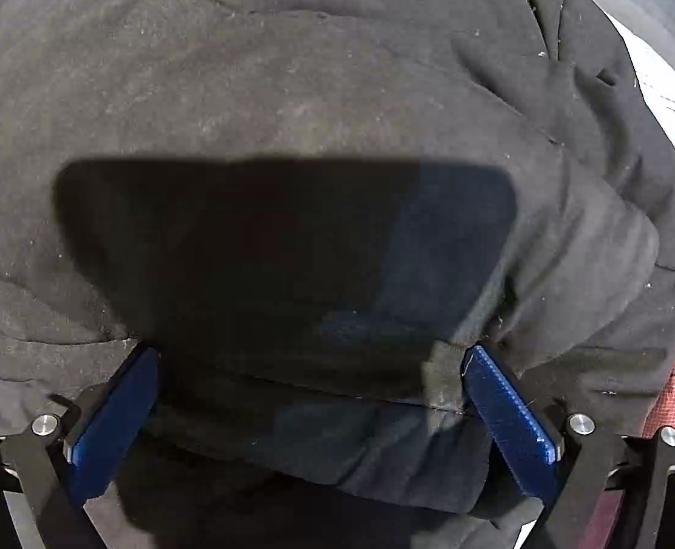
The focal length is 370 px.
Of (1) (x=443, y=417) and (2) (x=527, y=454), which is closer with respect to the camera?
(2) (x=527, y=454)

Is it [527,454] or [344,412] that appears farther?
[344,412]

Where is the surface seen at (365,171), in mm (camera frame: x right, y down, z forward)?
(7, -25, 88)

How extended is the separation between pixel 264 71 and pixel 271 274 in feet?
0.175

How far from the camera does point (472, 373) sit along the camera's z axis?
10.0cm

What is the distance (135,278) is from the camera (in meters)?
0.089

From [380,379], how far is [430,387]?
0.016 metres

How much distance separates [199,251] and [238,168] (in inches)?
0.91

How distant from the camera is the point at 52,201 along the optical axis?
0.259 ft

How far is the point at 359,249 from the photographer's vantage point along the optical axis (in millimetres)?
90

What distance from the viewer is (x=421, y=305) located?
96 mm

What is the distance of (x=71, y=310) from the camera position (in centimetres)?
9.1

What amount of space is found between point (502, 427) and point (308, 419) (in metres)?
0.052

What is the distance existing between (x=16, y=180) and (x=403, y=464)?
142 millimetres

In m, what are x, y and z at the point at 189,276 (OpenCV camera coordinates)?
(-0.038, 0.001, 0.089)

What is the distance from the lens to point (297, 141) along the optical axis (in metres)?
0.086

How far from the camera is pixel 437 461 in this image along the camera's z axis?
102 mm

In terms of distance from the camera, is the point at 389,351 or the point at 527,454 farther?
the point at 389,351

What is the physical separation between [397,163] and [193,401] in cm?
8.5

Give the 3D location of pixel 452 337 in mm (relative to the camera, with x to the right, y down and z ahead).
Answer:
(32, 18, 100)

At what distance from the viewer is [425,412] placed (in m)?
0.103
